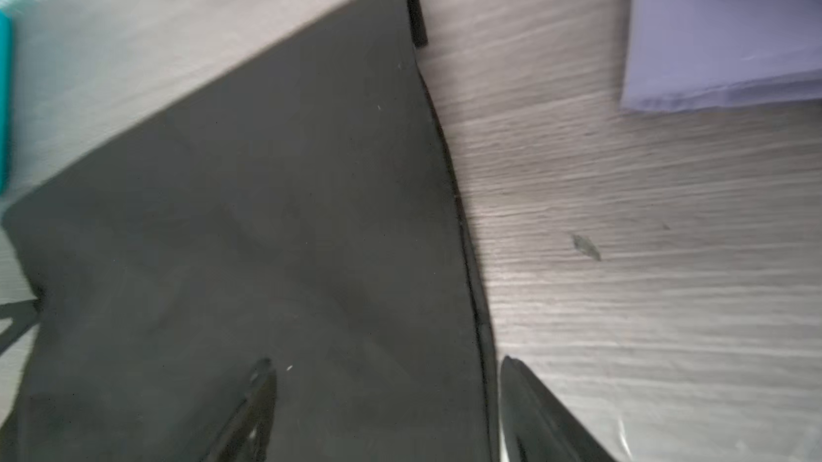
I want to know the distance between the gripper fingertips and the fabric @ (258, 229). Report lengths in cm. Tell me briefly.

It's 13.9 centimetres.

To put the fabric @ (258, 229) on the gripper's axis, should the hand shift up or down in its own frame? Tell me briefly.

Go down.

